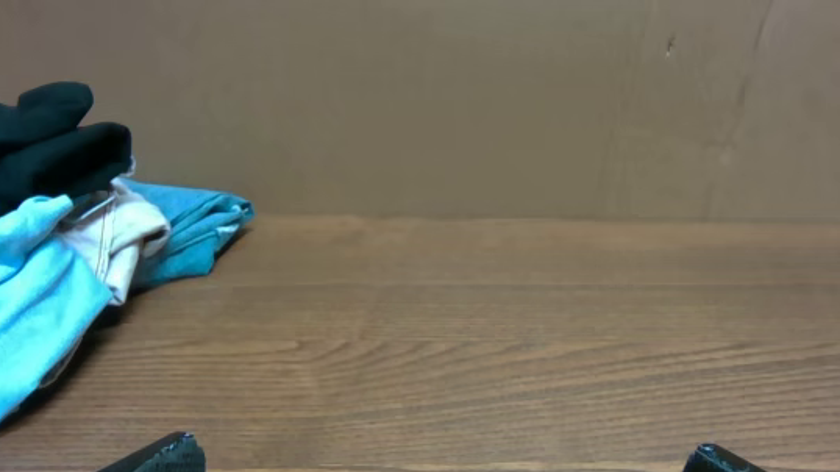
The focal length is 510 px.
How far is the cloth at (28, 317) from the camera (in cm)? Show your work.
Physical span ≈ 12.8 cm
Edges: (28, 199), (28, 396)
Apparent span = 396 - 199 = 197 px
Distance = focal length × physical span / apparent span = 510 × 12.8 / 197 = 33.1 cm
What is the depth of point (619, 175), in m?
0.611
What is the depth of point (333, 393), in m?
0.350
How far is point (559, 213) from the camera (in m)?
0.629
